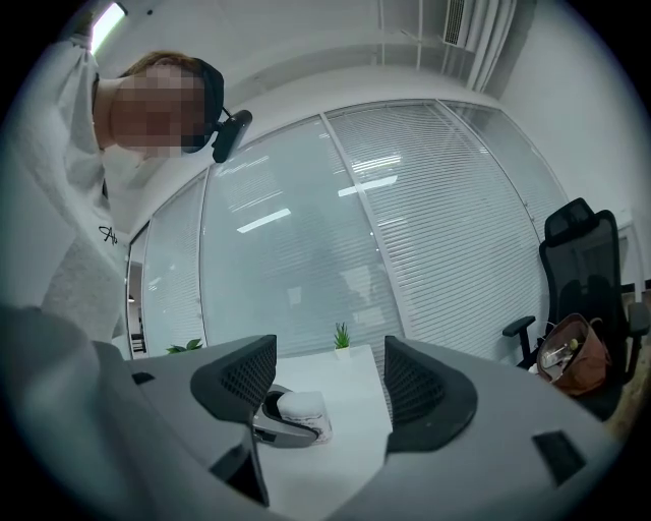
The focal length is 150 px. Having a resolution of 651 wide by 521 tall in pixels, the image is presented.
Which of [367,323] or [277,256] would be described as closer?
[367,323]

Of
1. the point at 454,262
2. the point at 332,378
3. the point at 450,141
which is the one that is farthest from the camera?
the point at 450,141

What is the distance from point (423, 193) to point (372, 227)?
0.340 meters

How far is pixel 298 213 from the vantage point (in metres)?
0.775

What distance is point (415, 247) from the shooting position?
632mm

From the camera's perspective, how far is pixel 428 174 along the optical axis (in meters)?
0.687

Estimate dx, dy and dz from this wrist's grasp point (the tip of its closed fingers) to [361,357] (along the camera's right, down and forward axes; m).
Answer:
(0.125, 0.277, 0.362)

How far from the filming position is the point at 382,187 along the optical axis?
719 millimetres

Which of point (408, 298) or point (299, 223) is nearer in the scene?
point (408, 298)

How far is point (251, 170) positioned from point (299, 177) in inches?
16.01

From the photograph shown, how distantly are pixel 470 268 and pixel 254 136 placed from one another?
171.3cm

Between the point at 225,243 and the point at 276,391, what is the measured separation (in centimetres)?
87.1

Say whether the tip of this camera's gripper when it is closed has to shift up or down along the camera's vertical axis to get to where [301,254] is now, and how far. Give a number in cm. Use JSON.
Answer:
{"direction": "up", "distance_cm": 8.1}

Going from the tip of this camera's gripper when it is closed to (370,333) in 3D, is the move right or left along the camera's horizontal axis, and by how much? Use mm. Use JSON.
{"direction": "right", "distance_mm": 190}

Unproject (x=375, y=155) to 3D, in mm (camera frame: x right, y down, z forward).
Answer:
(284, -615, 771)

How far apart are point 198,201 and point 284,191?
80.6cm

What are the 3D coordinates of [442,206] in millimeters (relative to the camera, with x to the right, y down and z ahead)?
(580, -275, 641)

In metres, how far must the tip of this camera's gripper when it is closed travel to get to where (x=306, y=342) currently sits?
0.620

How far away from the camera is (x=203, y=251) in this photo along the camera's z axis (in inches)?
33.63

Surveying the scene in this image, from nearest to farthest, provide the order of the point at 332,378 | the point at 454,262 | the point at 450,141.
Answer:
the point at 332,378
the point at 454,262
the point at 450,141

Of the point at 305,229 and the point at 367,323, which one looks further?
the point at 305,229

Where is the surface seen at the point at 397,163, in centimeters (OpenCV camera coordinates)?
(39.3, -54.8, 73.6)

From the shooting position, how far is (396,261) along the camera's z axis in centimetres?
63.5

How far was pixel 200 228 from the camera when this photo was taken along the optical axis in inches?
35.51

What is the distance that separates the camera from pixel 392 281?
0.613 meters

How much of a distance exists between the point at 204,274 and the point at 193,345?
47.8 cm

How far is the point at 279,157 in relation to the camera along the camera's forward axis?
2.965ft
